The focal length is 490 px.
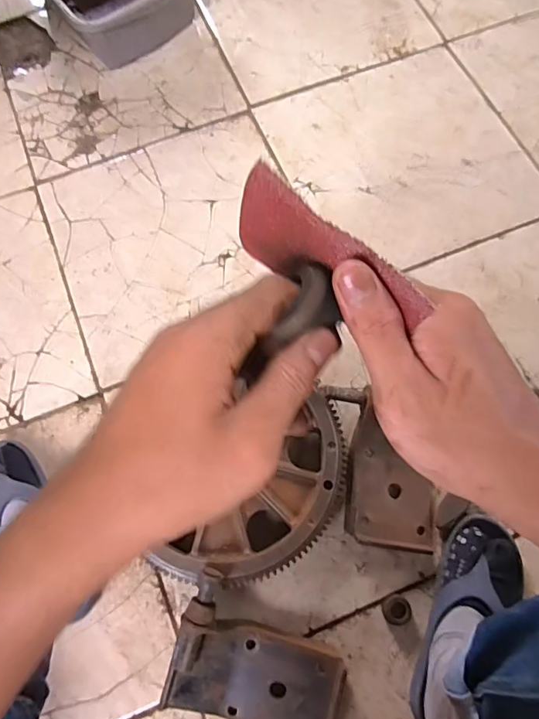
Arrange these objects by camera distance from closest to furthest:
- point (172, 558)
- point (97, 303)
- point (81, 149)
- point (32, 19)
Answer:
point (172, 558)
point (97, 303)
point (81, 149)
point (32, 19)

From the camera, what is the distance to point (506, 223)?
32.22 inches

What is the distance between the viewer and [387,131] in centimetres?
86.9

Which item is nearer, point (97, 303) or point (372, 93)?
point (97, 303)

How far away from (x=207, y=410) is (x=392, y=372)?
0.234ft

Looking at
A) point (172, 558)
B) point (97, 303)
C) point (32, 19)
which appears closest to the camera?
point (172, 558)

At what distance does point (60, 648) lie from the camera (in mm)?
606

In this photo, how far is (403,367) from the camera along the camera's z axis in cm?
18.9

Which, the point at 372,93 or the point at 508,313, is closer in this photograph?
the point at 508,313

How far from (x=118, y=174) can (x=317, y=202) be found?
13.75 inches

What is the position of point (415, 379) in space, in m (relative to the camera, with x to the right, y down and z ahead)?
(0.055, 0.007, 0.188)

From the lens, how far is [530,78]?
0.910 metres

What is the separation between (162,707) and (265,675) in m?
0.125

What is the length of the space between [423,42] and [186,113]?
471mm

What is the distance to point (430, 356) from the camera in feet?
0.623

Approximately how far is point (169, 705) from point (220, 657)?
0.255ft

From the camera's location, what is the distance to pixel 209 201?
2.710 feet

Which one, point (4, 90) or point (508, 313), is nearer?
point (508, 313)

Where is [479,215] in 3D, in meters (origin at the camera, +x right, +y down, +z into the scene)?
(0.344, -0.238, 0.824)

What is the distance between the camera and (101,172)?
848mm

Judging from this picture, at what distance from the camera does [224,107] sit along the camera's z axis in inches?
34.70

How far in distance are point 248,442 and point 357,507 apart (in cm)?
50.9

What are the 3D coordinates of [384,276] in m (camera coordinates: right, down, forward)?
(0.045, -0.033, 0.195)
